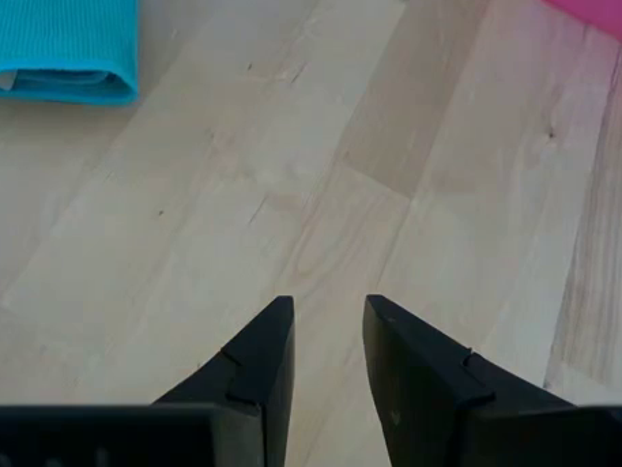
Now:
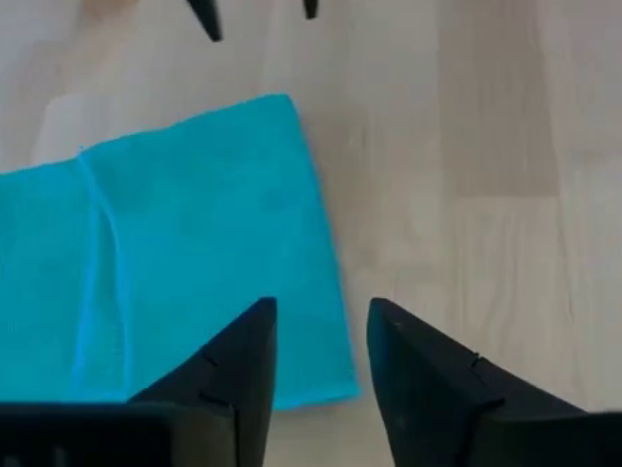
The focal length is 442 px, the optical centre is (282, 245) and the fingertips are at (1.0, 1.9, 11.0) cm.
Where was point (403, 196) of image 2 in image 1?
[299, 136]
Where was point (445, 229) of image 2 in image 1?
[320, 181]
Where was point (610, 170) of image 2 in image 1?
[452, 201]
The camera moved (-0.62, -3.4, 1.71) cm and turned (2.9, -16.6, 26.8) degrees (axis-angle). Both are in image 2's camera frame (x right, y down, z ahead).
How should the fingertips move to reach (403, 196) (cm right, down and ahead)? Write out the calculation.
In image 1: (299, 136)
Lens distortion: small
With the camera's turn undone = (299, 136) rotated by (-2.9, 16.6, -26.8) degrees = (378, 129)
Parallax in y = 129 − 196 = -67 px
Pixels from centre = 129 − 245 = -116 px
Depth = (focal length × move down − pixels from centre × move ahead) ÷ parallax = (442 × (-3.4) − (-116) × 1.71) ÷ (-67) = (-1502.8 − (-198.36)) ÷ (-67) = -1304.44 ÷ (-67) = 19.5 cm
Right of the camera = (x − centre x) × depth ÷ focal length = (403 − 282) × 19.5 ÷ 442 = 5.3 cm
Down from the camera = (y − centre y) × depth ÷ focal length = (196 − 245) × 19.5 ÷ 442 = -2.2 cm
From the fingertips = (right, down, depth) − fingertips = (5.3, -2.2, 19.5) − (1.0, 1.9, 11.0) = (4.3, -4.1, 8.5) cm
Would the fingertips close on that exact spot? no
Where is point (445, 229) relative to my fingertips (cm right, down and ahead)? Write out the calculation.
In image 1: (320, 181)
Lens distortion: small
With the camera's turn undone = (320, 181) rotated by (-2.9, 16.6, -26.8) degrees = (420, 159)
Parallax in y = 159 − 229 = -70 px
Pixels from centre = 159 − 245 = -86 px
Depth = (focal length × move down − pixels from centre × move ahead) ÷ parallax = (442 × (-3.4) − (-86) × 1.71) ÷ (-70) = (-1502.8 − (-147.06)) ÷ (-70) = -1355.74 ÷ (-70) = 19.4 cm
Right of the camera = (x − centre x) × depth ÷ focal length = (445 − 282) × 19.4 ÷ 442 = 7.2 cm
Down from the camera = (y − centre y) × depth ÷ focal length = (229 − 245) × 19.4 ÷ 442 = -0.7 cm
From the fingertips = (right, down, depth) − fingertips = (7.2, -0.7, 19.4) − (1.0, 1.9, 11.0) = (6.2, -2.6, 8.4) cm
Would the fingertips close on that exact spot? no
